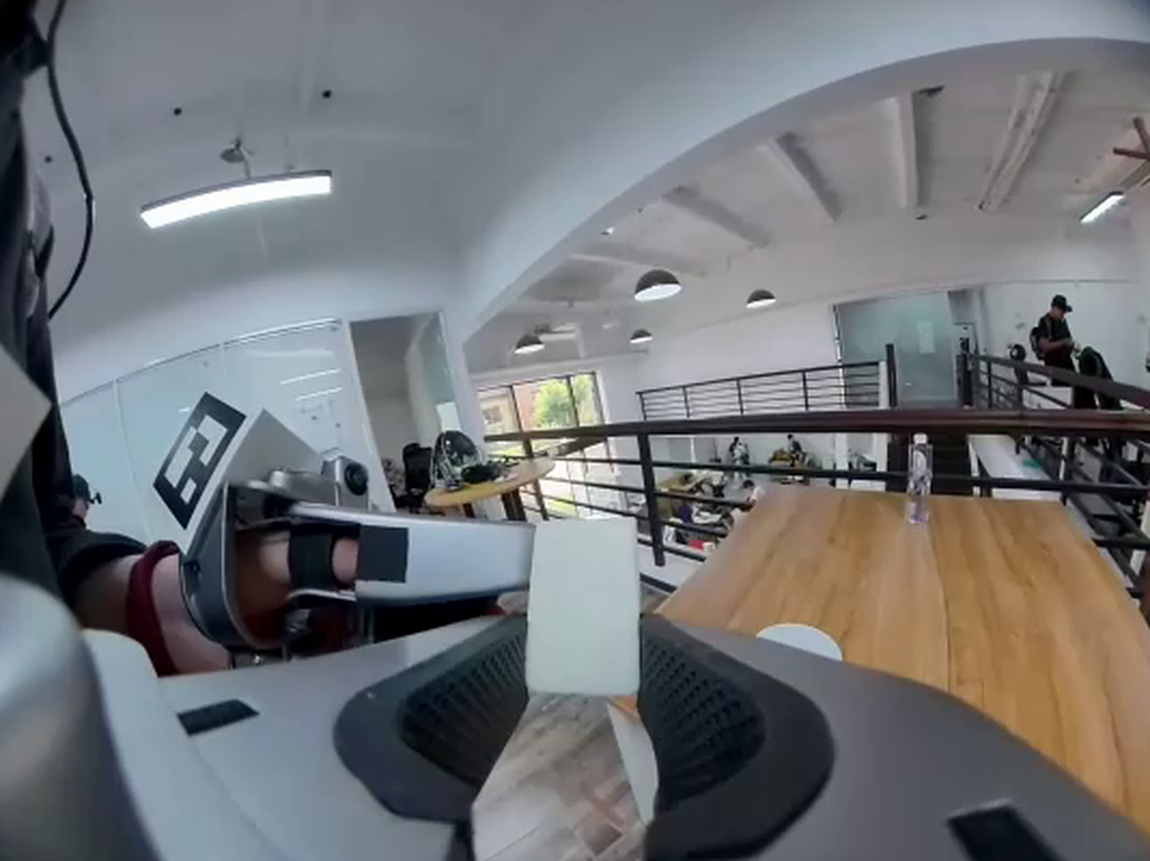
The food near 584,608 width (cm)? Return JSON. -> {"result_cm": 3.8}
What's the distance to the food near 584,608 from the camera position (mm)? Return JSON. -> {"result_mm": 105}
